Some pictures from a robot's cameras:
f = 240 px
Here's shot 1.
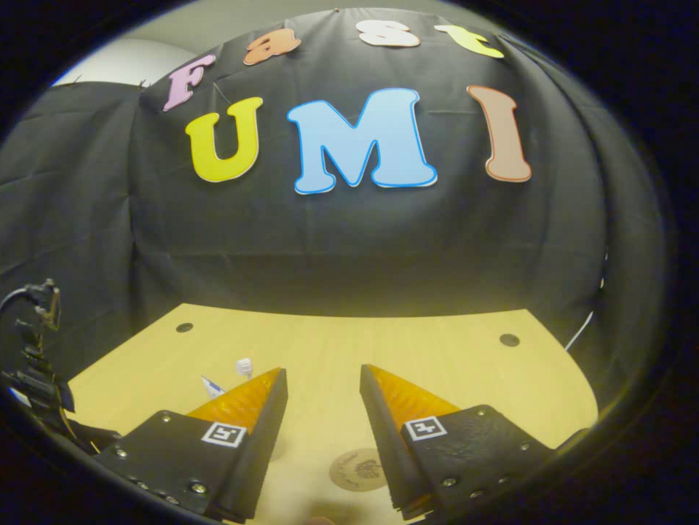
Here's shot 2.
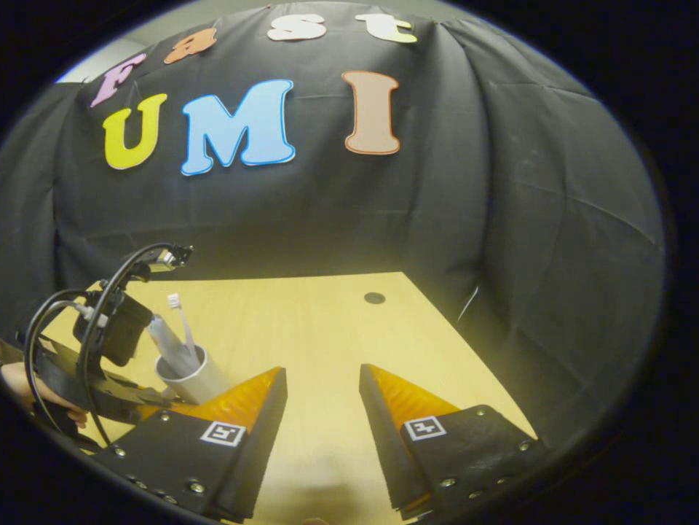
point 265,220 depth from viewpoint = 23.0 inches
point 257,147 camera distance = 19.7 inches
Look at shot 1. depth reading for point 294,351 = 16.2 inches
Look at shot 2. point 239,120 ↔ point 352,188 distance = 14.9 inches
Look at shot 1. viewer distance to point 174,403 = 8.8 inches
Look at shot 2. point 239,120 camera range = 18.2 inches
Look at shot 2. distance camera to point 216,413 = 2.8 inches
